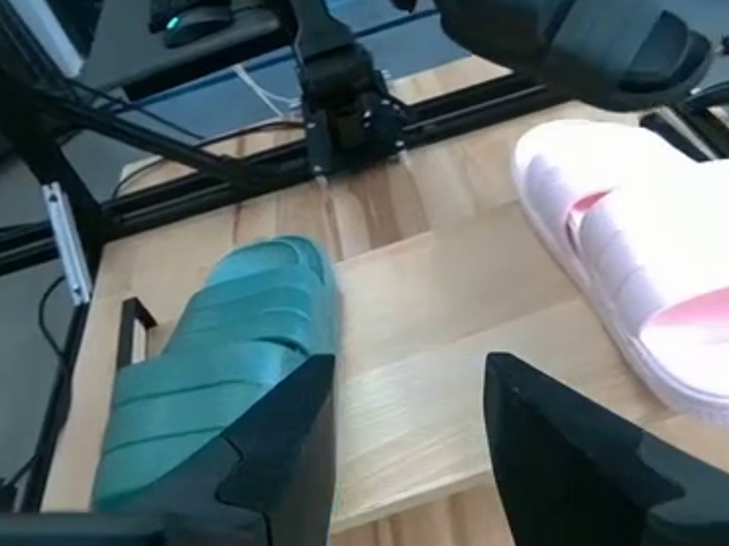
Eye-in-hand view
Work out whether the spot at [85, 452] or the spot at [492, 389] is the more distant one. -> The more distant is the spot at [85, 452].
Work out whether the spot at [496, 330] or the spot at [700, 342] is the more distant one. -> The more distant is the spot at [496, 330].
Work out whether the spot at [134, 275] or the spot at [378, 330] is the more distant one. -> The more distant is the spot at [134, 275].
